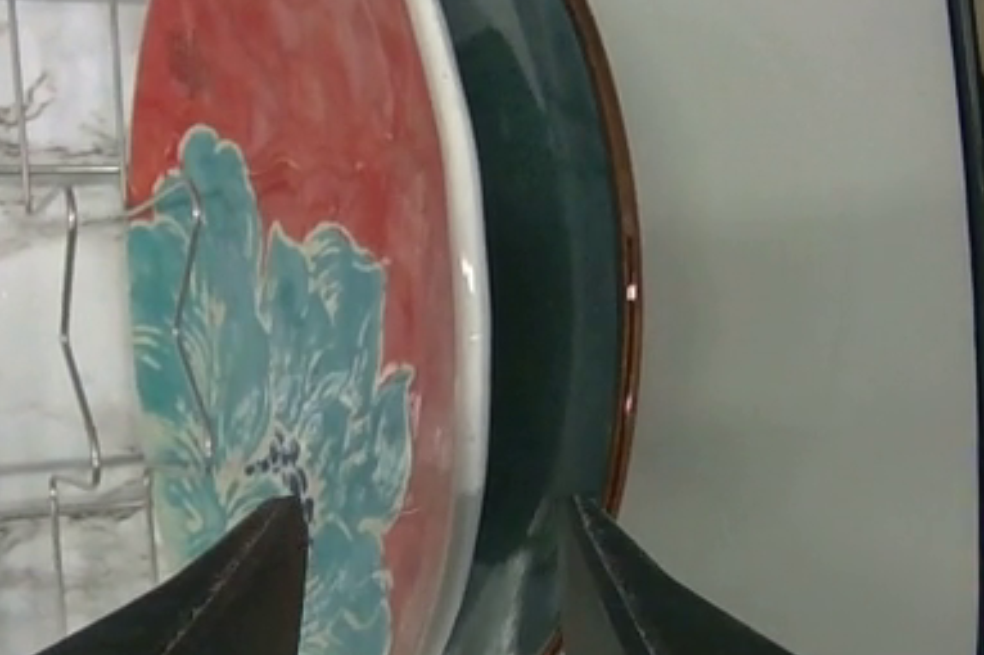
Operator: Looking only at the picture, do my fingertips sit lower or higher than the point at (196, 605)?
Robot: higher
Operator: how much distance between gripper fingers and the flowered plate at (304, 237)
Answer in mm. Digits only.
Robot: 118
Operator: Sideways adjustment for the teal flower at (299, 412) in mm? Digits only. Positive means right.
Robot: -37
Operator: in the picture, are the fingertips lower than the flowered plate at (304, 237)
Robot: yes
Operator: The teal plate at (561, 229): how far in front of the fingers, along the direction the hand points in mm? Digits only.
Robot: 58
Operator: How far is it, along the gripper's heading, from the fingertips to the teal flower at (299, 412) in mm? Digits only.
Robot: 81
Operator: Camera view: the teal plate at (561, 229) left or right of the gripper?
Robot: right
